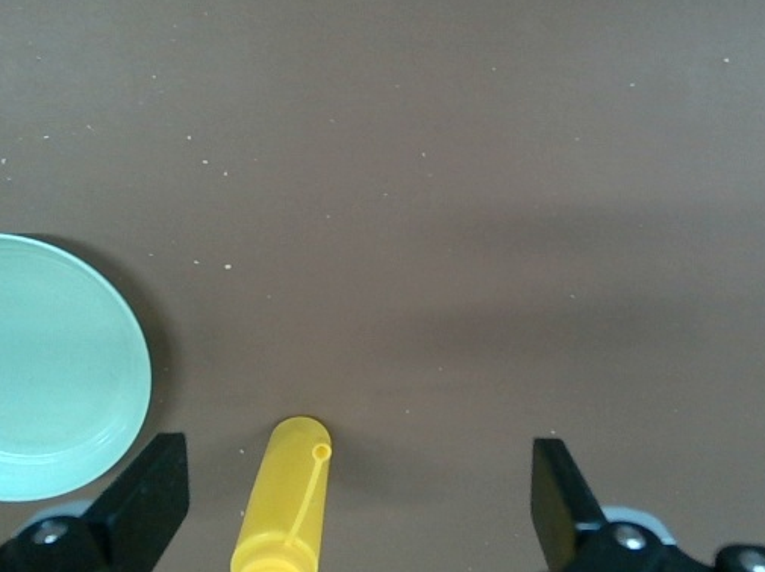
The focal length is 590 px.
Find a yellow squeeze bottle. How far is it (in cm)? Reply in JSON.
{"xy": [281, 536], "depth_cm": 32.2}
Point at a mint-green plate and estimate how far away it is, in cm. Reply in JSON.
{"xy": [34, 365], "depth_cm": 42.4}
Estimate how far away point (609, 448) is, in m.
0.48
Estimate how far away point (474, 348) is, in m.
0.45
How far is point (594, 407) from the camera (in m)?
0.47
